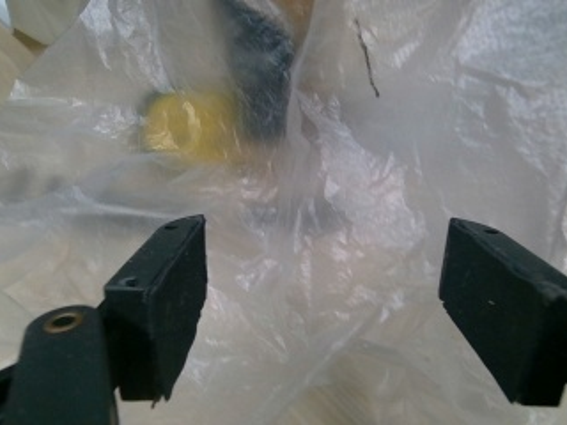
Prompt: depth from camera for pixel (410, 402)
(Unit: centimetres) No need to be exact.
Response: 16 centimetres

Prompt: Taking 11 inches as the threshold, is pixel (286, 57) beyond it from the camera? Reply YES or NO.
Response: NO

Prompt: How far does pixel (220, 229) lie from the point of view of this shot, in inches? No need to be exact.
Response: 8 inches

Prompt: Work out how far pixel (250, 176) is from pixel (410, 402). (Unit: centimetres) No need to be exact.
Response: 14 centimetres

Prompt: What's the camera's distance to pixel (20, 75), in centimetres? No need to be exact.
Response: 30 centimetres

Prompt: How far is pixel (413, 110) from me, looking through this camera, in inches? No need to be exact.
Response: 10 inches

